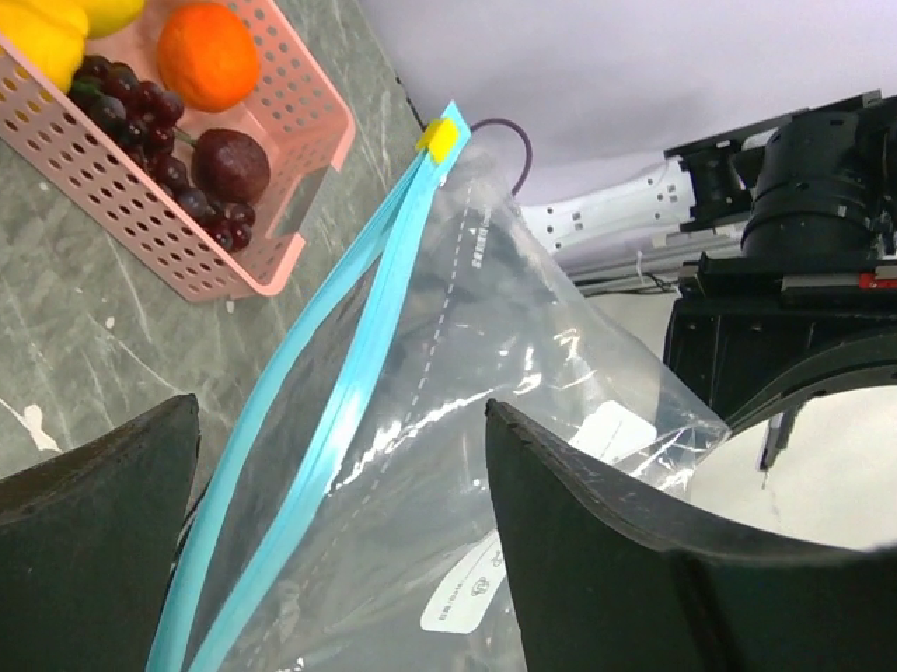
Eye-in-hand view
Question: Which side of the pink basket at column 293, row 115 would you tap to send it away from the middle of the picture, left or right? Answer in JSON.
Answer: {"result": "right"}

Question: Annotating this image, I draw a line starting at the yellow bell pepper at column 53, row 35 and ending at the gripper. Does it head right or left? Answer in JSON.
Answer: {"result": "right"}

